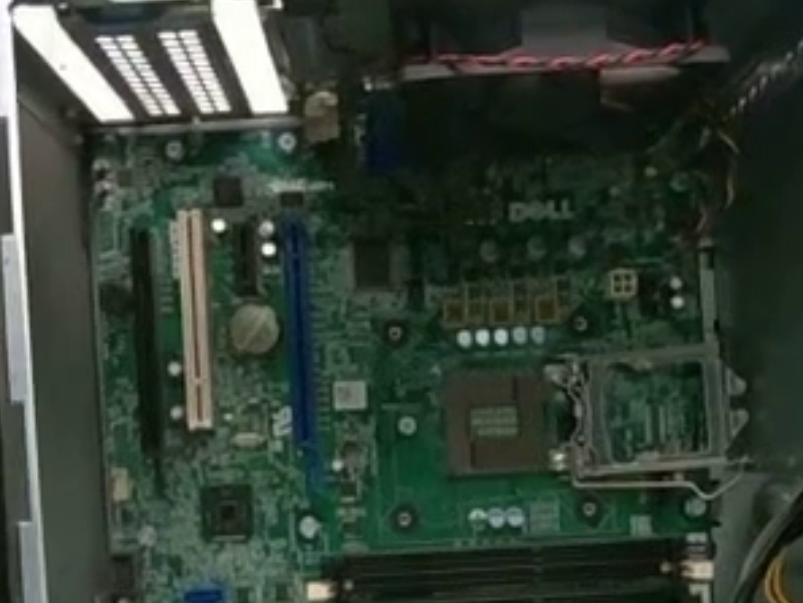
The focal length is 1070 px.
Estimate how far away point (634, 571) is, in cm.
43.0
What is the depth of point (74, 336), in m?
0.406
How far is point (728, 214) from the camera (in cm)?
41.5
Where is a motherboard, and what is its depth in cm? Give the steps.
Pixel: (423, 396)
Edges: (105, 426), (734, 412)
Apparent size = √((734 - 105)² + (426 - 412)²) = 629 px
Real size ≈ 24.7 cm
Distance from the camera = focal length · real size / apparent size = 1070 · 24.7 / 629 = 42.0 cm
